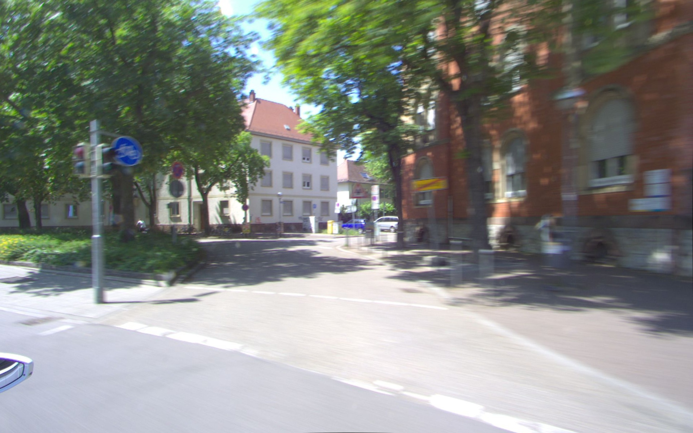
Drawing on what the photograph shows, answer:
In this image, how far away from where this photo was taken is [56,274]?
10391 millimetres

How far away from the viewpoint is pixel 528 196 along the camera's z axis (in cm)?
1329

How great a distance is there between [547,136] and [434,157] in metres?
7.33

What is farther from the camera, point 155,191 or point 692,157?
point 155,191

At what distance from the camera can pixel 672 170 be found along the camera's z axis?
7.92 meters

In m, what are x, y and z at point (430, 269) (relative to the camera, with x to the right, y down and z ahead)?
(2.41, 1.29, 10.22)

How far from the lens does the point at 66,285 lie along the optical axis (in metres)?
8.94

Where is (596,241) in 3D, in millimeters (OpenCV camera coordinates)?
(7036, 489, 9990)

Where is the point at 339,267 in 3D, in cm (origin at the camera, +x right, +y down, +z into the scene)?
(-23, 139, 1144)

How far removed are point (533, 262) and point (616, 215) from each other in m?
2.40

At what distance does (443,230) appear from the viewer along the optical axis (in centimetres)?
1858

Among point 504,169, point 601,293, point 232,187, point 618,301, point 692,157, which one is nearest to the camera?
point 618,301

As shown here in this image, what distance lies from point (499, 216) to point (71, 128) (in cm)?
1569

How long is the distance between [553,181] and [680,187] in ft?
13.6

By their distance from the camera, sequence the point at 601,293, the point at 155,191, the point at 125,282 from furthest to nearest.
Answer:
the point at 155,191
the point at 125,282
the point at 601,293

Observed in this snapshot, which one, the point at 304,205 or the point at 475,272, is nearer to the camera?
the point at 475,272

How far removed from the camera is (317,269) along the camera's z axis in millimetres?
10958

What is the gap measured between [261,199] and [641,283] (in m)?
34.1

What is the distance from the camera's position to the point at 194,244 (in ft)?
44.9

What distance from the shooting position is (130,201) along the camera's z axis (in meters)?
13.5

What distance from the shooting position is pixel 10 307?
23.0 feet

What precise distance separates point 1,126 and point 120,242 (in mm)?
4425

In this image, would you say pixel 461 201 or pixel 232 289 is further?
pixel 461 201
